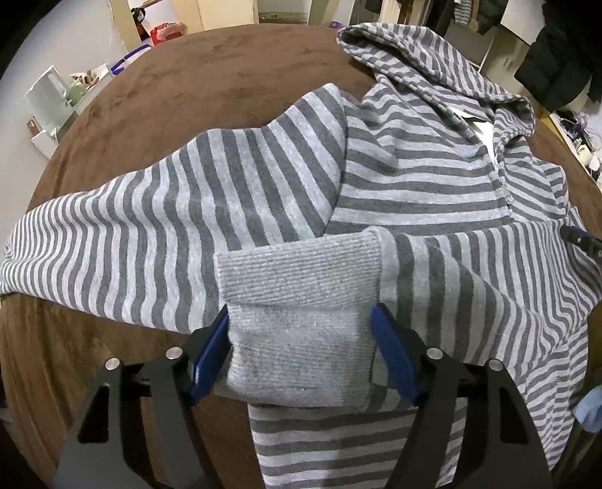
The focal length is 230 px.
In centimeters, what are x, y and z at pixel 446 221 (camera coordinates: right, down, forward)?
(9.8, -1.8, 13.5)

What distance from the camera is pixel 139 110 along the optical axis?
0.182 meters

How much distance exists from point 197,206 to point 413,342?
13.7 cm

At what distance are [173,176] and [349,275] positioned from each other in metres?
0.133

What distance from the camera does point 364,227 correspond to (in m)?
0.136

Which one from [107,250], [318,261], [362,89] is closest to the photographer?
[318,261]

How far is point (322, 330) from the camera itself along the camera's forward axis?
0.097 m

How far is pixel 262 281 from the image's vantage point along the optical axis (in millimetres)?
96

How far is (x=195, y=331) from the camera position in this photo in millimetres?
84

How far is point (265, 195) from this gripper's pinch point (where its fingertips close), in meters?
0.072

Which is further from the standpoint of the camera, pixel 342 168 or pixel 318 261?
pixel 342 168

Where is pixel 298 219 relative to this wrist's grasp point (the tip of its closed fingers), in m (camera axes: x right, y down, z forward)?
(-0.002, -0.052, 0.005)

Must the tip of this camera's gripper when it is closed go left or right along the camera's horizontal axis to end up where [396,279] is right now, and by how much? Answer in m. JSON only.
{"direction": "right", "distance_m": 0.047}

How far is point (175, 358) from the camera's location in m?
0.067

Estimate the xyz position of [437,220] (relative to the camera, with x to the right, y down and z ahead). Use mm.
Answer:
(90, -19, 135)

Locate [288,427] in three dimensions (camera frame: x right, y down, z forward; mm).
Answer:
(-8, 101, 102)

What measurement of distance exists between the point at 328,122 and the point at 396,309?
129mm

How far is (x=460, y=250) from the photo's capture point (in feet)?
0.413

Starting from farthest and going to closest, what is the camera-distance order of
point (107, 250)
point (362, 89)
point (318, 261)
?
point (362, 89) → point (107, 250) → point (318, 261)

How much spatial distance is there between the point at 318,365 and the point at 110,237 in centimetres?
17.0

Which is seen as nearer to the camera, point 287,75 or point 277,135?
point 277,135

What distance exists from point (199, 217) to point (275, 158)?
0.209ft

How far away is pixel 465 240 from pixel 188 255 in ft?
0.586

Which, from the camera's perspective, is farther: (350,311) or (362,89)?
(362,89)

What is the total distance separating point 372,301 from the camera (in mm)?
104

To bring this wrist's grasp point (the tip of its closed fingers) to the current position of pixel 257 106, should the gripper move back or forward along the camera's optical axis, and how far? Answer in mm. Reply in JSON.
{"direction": "forward", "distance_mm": 47}

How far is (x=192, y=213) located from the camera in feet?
0.433
